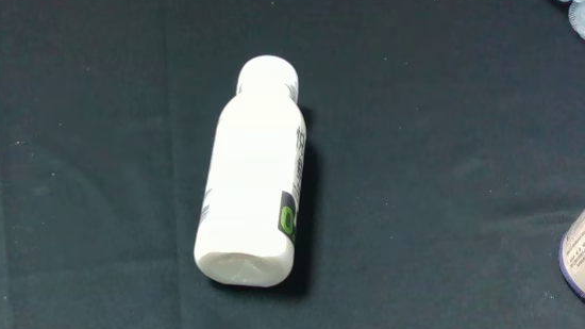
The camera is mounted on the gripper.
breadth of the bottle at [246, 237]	0.055 meters
